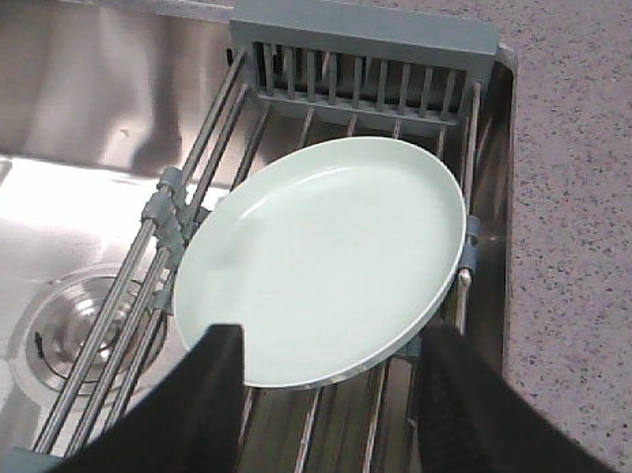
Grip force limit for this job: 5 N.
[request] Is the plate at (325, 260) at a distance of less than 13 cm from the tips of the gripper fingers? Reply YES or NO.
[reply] NO
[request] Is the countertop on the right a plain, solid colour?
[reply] No, it's speckled.
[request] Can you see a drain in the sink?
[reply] Yes, a round drain is visible at the lower left.
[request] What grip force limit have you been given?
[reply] My grip force limit is 5 N.
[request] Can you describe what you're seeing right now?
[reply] A pale oval plate rests on a metal-barred rack over a stainless steel sink, next to a speckled countertop, with two dark gripper fingers in the foreground.
